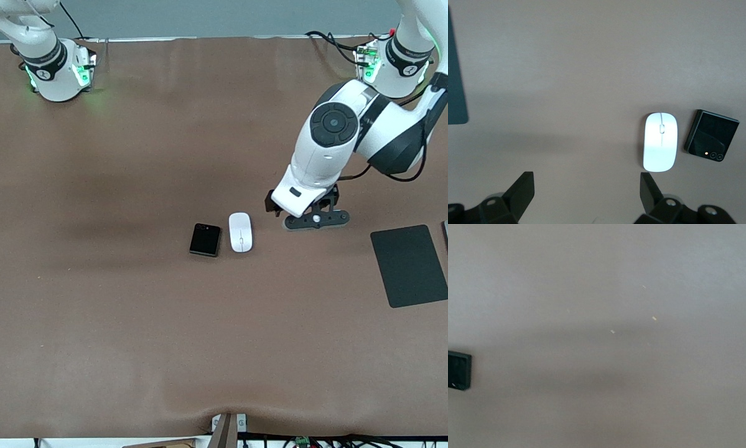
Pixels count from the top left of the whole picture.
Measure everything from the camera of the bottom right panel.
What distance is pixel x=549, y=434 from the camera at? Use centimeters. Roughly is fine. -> roughly 64 centimeters
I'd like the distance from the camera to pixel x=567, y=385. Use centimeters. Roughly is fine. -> roughly 61 centimeters
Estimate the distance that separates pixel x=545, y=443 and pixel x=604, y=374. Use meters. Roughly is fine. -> roughly 0.21 meters
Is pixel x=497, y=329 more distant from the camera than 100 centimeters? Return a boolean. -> false
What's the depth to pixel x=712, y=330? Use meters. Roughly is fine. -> roughly 0.53 meters
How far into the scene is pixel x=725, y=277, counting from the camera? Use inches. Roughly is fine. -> roughly 20 inches
